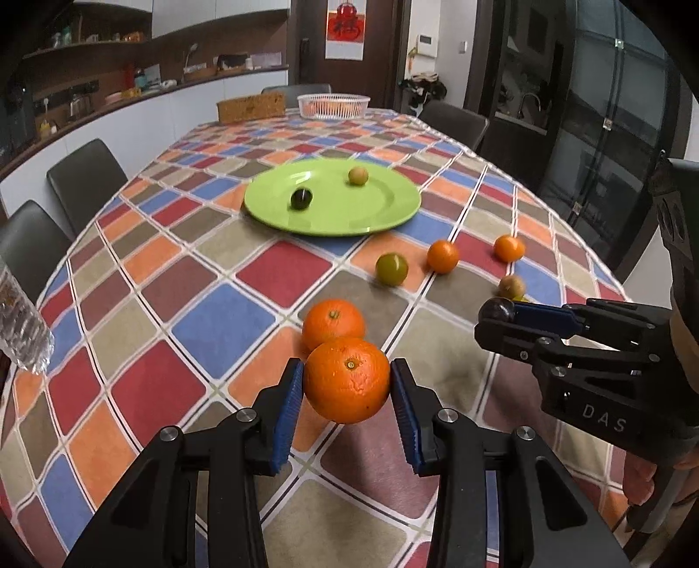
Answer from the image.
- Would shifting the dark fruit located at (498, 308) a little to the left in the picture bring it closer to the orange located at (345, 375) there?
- Yes.
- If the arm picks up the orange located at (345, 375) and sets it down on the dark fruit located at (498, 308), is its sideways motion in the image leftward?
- No.
